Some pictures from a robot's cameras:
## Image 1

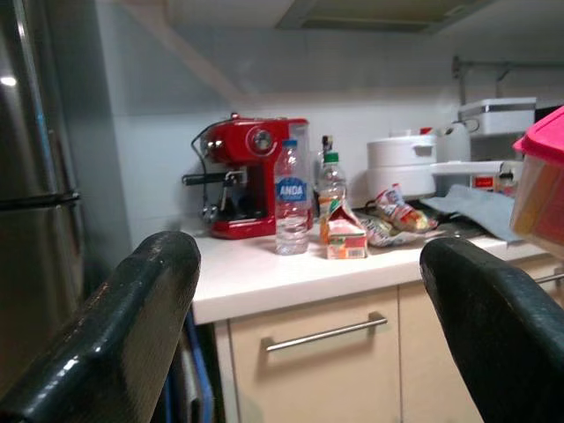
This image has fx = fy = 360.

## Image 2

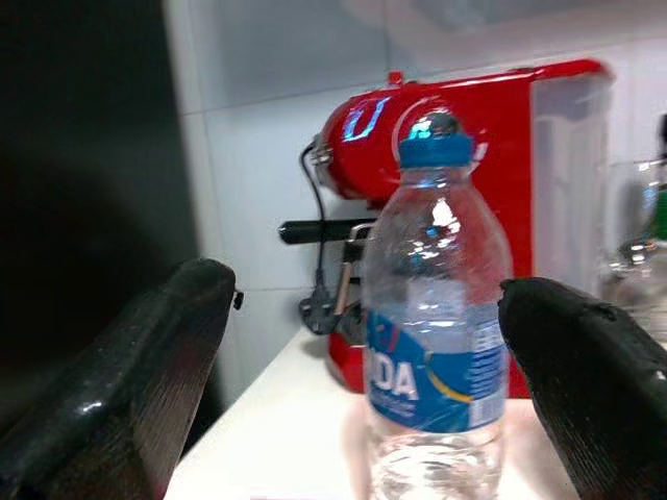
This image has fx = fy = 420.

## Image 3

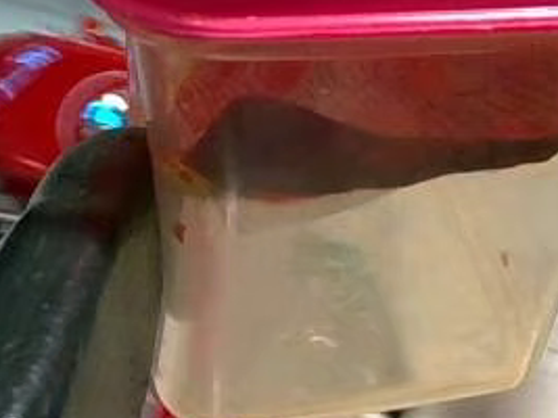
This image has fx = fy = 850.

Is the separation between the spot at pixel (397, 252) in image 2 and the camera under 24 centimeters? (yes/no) Yes
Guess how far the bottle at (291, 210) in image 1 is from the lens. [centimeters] 65.2
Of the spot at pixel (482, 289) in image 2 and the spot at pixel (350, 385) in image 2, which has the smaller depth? spot at pixel (482, 289) in image 2
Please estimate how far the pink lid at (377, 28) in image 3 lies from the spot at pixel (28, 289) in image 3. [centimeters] 3.4
